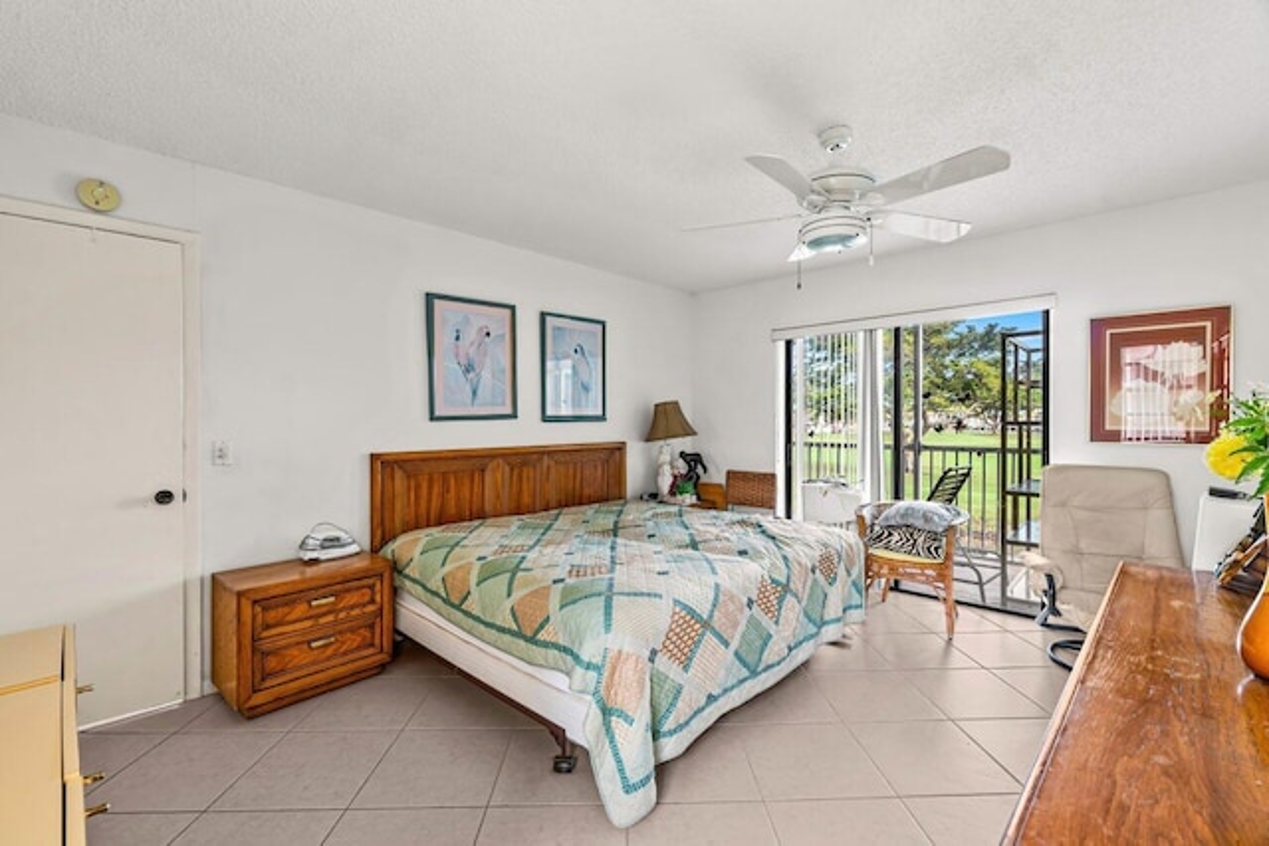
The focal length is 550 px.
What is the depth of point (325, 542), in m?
2.930
